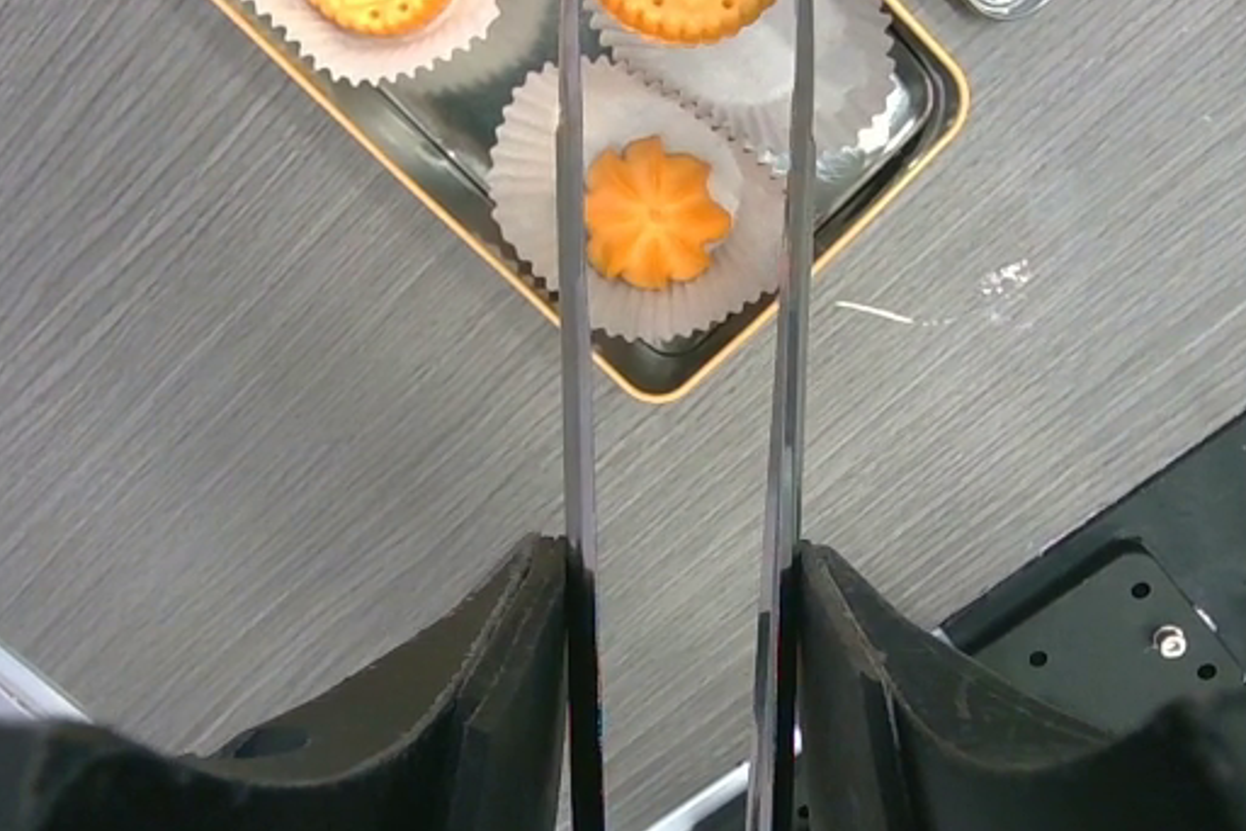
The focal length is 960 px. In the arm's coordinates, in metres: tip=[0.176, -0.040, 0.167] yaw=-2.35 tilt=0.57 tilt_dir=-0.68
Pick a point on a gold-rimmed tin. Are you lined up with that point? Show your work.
Gold-rimmed tin: pixel (652, 370)
Going straight down, the gripper lands at: (718, 348)
Gap right in the picture ≈ -0.021 m
Gap up in the picture ≈ -0.008 m
Picture right, in the arm's axes = (cos(yaw), sin(yaw)) = (cos(-2.35), sin(-2.35)) = (-0.703, -0.711)
Picture up, in the arm's axes = (-sin(yaw), cos(yaw)) = (0.711, -0.703)
Move = gap right × picture right + gap up × picture up = -0.021 × (-0.703, -0.711) + (-0.008) × (0.711, -0.703) = (0.009, 0.021) m
Goal = tip + move = (0.176, -0.040) + (0.009, 0.021) = (0.185, -0.019) m
Distance to move = √(0.009² + 0.021²) = 0.023 m
Lined up (within 0.02 m)? 0.023 ≥ 0.02, so no
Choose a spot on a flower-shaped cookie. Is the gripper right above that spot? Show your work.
Flower-shaped cookie: pixel (657, 210)
Going straight down, the gripper lands at: (718, 348)
Gap right in the picture ≈ -0.017 m
Gap up in the picture ≈ 0.042 m
Picture right, in the arm's axes = (cos(yaw), sin(yaw)) = (cos(-2.35), sin(-2.35)) = (-0.703, -0.711)
Picture up, in the arm's axes = (-sin(yaw), cos(yaw)) = (0.711, -0.703)
Move = gap right × picture right + gap up × picture up = -0.017 × (-0.703, -0.711) + 0.042 × (0.711, -0.703) = (0.042, -0.017) m
Goal = tip + move = (0.176, -0.040) + (0.042, -0.017) = (0.218, -0.057) m
Distance to move = √(0.042² + (-0.017)²) = 0.045 m
Lined up (within 0.02 m)? 0.045 ≥ 0.02, so no
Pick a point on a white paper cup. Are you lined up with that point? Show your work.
White paper cup: pixel (861, 57)
Going straight down, the gripper lands at: (718, 348)
Gap right in the picture ≈ 0.038 m
Gap up in the picture ≈ 0.082 m
Picture right, in the arm's axes = (cos(yaw), sin(yaw)) = (cos(-2.35), sin(-2.35)) = (-0.703, -0.711)
Picture up, in the arm's axes = (-sin(yaw), cos(yaw)) = (0.711, -0.703)
Move = gap right × picture right + gap up × picture up = 0.038 × (-0.703, -0.711) + 0.082 × (0.711, -0.703) = (0.032, -0.085) m
Goal = tip + move = (0.176, -0.040) + (0.032, -0.085) = (0.208, -0.125) m
Distance to move = √(0.032² + (-0.085)²) = 0.091 m
Lined up (within 0.02 m)? 0.091 ≥ 0.02, so no
